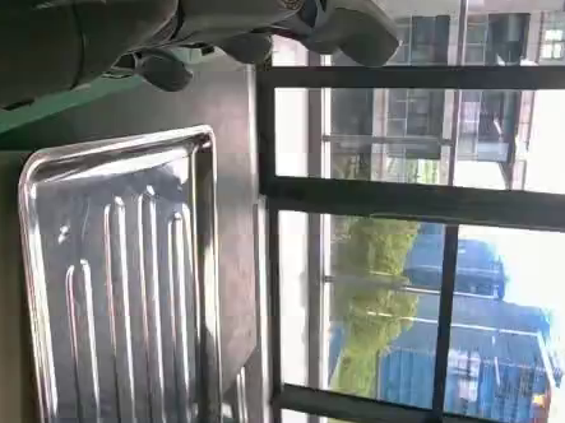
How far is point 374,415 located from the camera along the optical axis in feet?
11.16

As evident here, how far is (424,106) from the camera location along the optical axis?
2.81 meters

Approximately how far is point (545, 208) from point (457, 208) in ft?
1.33

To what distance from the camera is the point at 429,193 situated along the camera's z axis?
2909mm

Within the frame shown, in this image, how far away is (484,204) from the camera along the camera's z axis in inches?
111.01

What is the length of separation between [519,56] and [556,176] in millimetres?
606

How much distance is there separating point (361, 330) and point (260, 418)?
86.0cm

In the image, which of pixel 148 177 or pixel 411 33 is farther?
pixel 411 33

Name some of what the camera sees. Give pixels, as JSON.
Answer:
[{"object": "scale tray", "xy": [125, 310]}]

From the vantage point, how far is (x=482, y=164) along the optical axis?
2.81 meters

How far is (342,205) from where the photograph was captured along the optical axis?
3.01m

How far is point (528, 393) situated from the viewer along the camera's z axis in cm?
307.4

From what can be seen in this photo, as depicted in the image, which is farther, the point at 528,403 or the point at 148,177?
the point at 528,403

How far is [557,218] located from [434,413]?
1403mm

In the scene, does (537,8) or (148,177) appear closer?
(148,177)

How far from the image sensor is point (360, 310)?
3.32m

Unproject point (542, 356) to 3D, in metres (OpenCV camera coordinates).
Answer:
(1.378, 0.769, 2.989)

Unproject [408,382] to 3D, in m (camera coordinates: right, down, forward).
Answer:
(0.752, 1.030, 3.351)
